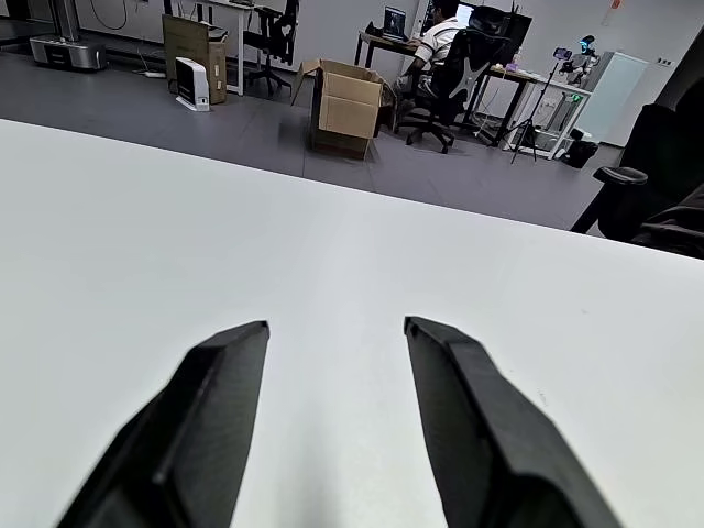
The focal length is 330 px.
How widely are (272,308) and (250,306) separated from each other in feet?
0.048

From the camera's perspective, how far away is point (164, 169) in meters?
0.325

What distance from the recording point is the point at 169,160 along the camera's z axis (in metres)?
0.338

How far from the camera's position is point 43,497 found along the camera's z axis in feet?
0.410

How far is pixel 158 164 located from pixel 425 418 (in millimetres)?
355

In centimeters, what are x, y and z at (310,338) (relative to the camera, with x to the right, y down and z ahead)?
(-2.5, 3.3, 20.9)

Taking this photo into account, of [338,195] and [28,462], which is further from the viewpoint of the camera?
[338,195]

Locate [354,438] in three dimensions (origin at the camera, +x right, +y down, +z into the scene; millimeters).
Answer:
(2, 76, 167)

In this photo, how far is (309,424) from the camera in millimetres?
168

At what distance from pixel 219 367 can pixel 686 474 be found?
27.4 cm

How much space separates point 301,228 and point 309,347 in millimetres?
135

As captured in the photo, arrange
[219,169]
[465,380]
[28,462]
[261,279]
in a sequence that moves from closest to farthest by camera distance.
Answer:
[465,380] < [28,462] < [261,279] < [219,169]

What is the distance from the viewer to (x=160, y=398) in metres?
0.062

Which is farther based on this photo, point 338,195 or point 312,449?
point 338,195

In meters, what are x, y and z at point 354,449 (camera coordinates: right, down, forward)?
(0.002, 0.079, 0.163)

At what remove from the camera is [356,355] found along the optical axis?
0.671 feet

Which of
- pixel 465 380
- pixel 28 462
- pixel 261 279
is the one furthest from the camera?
pixel 261 279

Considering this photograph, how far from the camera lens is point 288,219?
1.014 ft

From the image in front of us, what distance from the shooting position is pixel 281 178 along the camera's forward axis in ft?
1.209

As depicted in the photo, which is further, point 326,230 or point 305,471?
point 326,230

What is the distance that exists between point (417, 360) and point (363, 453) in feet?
0.308

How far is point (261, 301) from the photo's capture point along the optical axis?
8.97 inches

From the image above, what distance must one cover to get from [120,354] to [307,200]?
221mm
